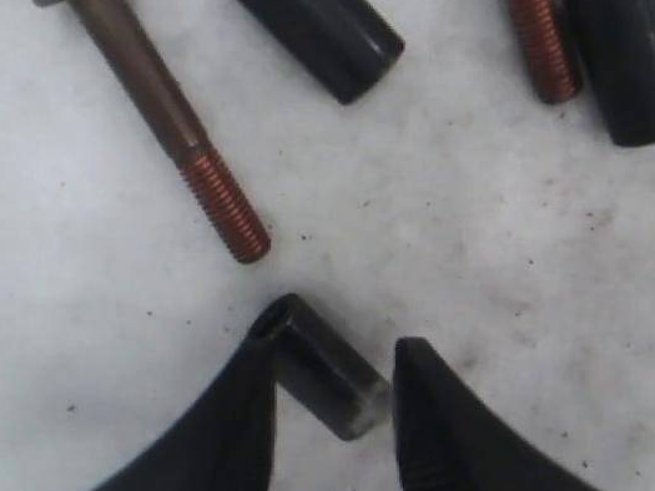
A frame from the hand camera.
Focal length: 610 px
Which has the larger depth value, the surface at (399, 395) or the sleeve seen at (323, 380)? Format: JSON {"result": "sleeve seen at (323, 380)"}
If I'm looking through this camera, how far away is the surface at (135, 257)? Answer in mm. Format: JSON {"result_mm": 142}
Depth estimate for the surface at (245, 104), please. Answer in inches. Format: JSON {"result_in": 5.1}
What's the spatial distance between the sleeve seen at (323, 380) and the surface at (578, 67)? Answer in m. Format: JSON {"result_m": 0.086}
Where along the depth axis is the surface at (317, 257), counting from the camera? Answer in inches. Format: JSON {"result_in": 5.6}
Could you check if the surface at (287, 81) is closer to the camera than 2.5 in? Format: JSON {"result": false}
